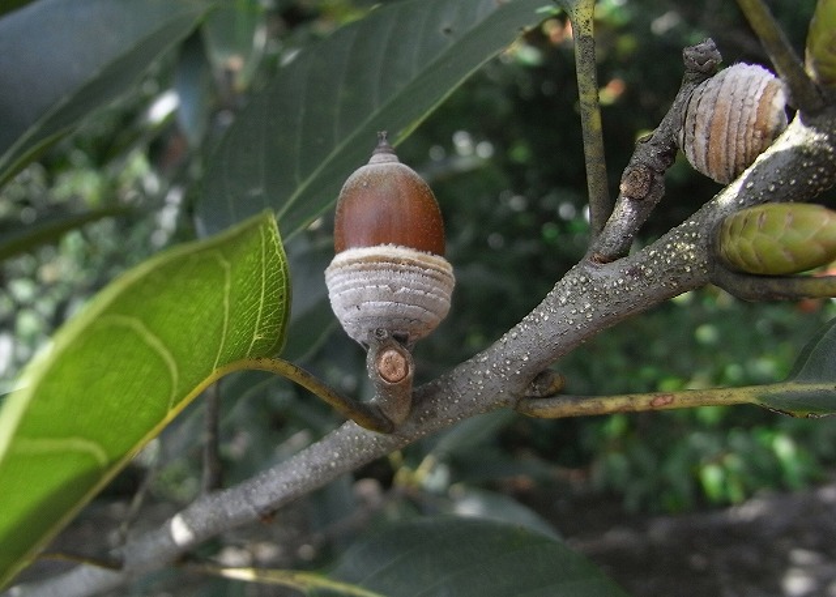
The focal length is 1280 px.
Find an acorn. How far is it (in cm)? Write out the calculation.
Pixel: (388, 252)
Endpoints: (383, 135), (399, 341)
Apparent size = √((399 - 383)² + (341 - 135)²) = 207 px
Physical size ≈ 2.3 cm
Distance from the camera = focal length · physical size / apparent size = 1280 · 2.3 / 207 = 14.2 cm
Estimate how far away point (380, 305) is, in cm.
13.9
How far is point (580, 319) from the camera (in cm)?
14.1
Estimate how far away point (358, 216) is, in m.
0.14
